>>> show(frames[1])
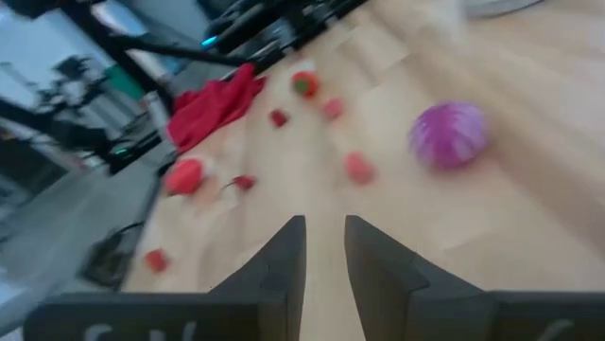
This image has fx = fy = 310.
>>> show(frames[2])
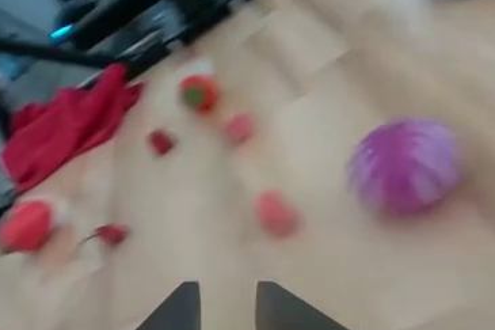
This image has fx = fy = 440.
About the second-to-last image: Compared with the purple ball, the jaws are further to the left in the image.
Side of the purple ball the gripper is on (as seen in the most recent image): left
